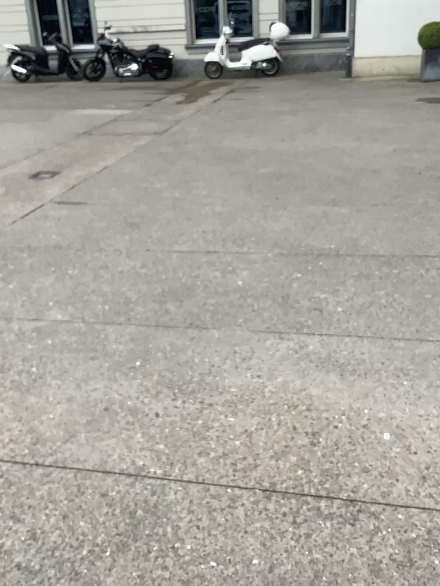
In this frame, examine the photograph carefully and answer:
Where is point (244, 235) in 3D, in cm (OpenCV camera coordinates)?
(18, -42, 450)

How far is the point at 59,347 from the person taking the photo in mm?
3152

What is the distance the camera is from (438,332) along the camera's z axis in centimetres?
302

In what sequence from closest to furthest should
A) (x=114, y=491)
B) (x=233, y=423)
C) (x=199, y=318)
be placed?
(x=114, y=491), (x=233, y=423), (x=199, y=318)

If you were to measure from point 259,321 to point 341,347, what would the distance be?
50 cm

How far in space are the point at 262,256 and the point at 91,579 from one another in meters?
2.61

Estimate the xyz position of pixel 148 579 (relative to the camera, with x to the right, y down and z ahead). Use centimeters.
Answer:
(-21, 85, 183)

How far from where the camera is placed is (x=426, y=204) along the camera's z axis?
4921mm

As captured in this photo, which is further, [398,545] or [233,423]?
[233,423]

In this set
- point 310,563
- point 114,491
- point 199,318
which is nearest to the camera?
point 310,563

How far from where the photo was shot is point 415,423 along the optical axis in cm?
239

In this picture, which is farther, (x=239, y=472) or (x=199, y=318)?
(x=199, y=318)

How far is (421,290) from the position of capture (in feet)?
11.4

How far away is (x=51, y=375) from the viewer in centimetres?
291

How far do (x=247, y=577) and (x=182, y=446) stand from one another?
648 millimetres

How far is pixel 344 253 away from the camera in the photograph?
4081mm

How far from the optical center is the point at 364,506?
203 centimetres

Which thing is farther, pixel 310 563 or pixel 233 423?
pixel 233 423

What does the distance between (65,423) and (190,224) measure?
252cm

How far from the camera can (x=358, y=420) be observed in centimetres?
244

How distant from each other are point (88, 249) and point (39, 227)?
2.54 feet

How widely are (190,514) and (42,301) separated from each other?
6.60ft

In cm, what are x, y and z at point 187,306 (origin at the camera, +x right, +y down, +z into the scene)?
(-18, 8, 348)
